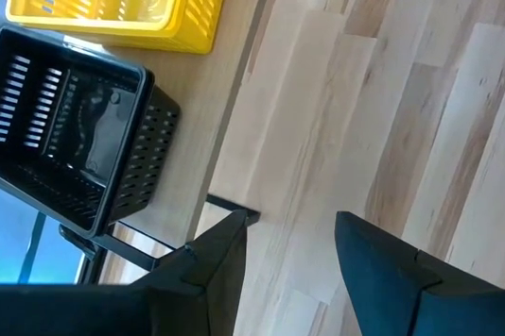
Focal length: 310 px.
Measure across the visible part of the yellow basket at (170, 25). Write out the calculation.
True size ≈ 14.0 cm
Edge pixels: (30, 26), (216, 26)
Size in the image = 216 - 30 = 186 px
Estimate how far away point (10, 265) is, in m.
1.832
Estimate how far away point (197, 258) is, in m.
0.069
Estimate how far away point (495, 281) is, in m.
0.290
